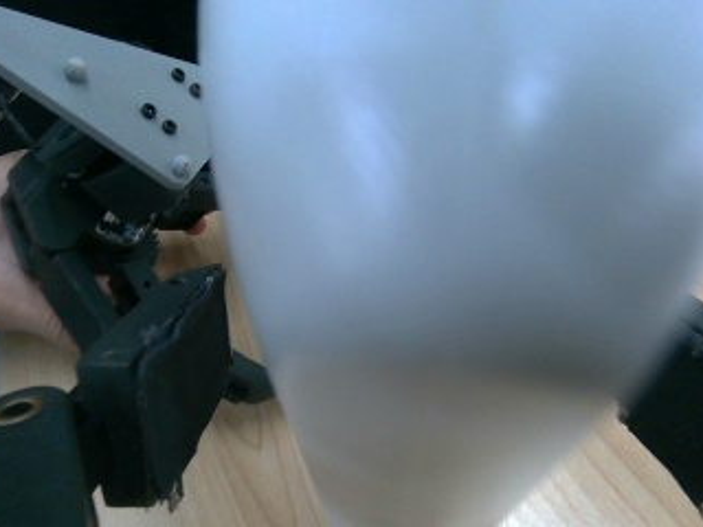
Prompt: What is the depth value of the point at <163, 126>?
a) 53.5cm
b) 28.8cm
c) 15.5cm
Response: c

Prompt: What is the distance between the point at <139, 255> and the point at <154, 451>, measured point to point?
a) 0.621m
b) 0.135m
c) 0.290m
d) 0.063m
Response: b

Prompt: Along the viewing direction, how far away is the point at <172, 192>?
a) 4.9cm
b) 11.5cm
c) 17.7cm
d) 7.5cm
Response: c

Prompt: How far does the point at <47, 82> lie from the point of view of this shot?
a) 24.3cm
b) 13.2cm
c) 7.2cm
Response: b

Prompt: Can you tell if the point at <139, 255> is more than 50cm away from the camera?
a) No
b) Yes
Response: a

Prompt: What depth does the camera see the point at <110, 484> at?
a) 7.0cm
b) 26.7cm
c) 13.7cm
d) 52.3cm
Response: a

